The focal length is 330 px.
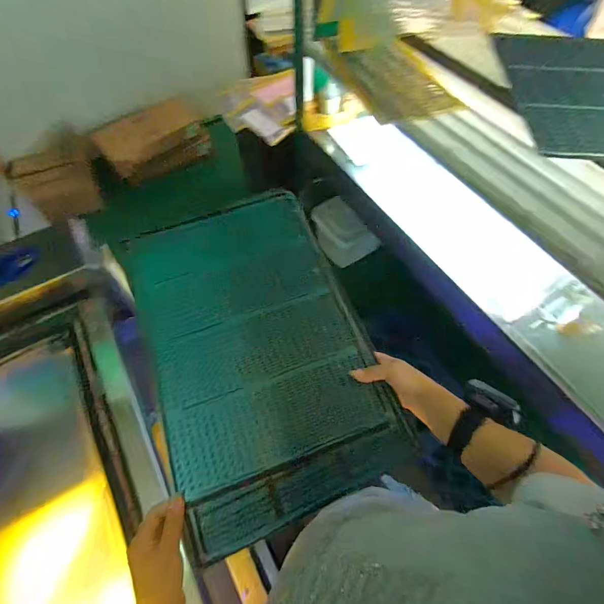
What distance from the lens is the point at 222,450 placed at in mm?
460

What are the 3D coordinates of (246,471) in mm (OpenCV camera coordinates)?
(-76, 233, 448)

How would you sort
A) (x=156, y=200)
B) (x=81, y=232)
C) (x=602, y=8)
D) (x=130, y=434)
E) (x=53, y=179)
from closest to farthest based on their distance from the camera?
(x=130, y=434)
(x=81, y=232)
(x=602, y=8)
(x=53, y=179)
(x=156, y=200)

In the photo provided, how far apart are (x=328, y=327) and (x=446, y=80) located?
31.27 inches

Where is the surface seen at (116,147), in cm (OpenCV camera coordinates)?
(-118.2, -98.4, 207.8)

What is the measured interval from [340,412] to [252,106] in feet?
5.937

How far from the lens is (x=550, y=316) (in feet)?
3.200

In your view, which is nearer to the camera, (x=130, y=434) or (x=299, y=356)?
(x=299, y=356)

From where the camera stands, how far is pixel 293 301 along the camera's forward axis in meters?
0.546

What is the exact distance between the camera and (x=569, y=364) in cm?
108.0

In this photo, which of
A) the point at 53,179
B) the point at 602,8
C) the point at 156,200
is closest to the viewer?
the point at 602,8

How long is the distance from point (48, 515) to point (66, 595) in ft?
0.557

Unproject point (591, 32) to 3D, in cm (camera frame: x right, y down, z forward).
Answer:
(100.4, -93.6, 113.1)

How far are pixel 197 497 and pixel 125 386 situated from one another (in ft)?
1.030

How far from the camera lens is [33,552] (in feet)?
2.308

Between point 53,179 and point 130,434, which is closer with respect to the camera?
point 130,434

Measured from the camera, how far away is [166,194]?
7.816ft

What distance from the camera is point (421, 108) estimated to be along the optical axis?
949mm

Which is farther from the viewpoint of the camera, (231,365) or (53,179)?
(53,179)

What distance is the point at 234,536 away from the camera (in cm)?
41.6

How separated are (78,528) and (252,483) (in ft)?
2.027

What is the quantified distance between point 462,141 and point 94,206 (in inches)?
77.48

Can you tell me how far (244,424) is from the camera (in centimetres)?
47.3
